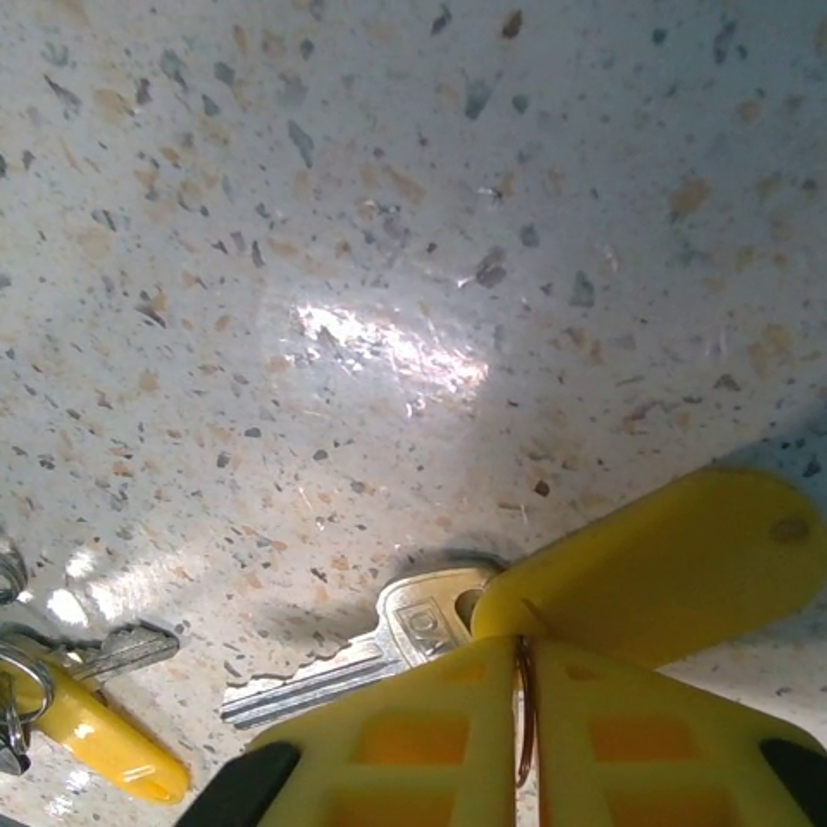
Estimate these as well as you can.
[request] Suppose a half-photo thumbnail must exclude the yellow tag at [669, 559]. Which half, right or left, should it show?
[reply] left
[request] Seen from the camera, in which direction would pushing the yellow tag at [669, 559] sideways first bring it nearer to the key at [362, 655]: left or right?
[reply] left
